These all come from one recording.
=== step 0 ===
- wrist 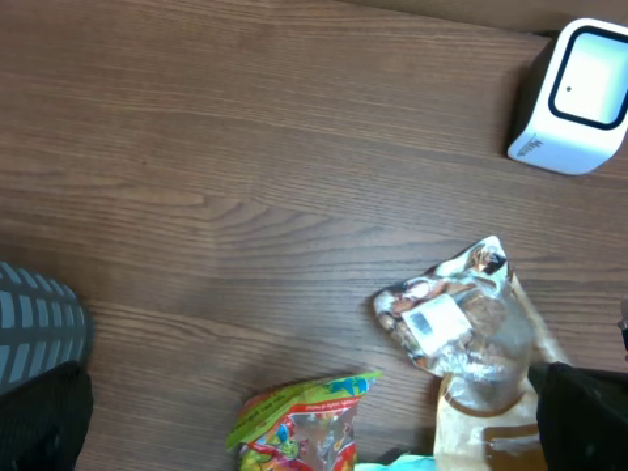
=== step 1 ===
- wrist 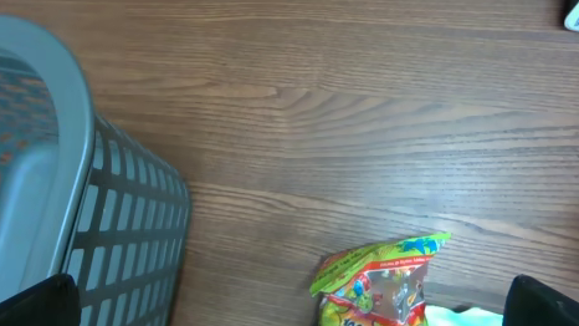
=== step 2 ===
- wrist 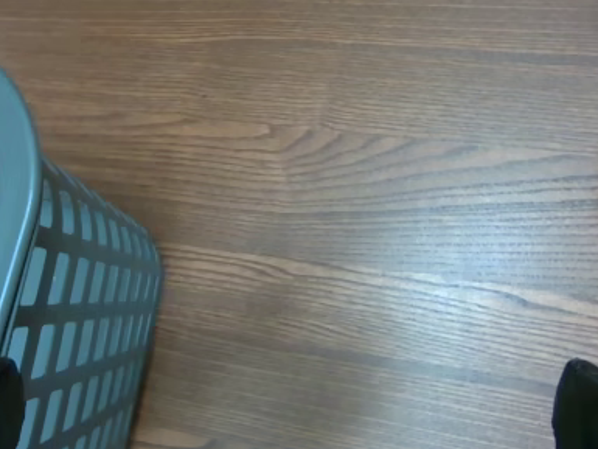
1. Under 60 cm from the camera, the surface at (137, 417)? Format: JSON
{"result": true}
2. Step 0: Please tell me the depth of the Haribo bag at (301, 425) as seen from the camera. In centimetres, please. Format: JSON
{"result_cm": 35.6}
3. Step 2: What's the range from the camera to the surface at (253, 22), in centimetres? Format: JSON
{"result_cm": 49.7}
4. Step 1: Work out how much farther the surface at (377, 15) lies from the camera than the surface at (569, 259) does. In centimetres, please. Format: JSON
{"result_cm": 7.1}
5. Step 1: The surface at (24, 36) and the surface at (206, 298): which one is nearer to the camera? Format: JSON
{"result": "surface at (24, 36)"}
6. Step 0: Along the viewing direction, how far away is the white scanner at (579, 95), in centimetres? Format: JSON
{"result_cm": 40.0}
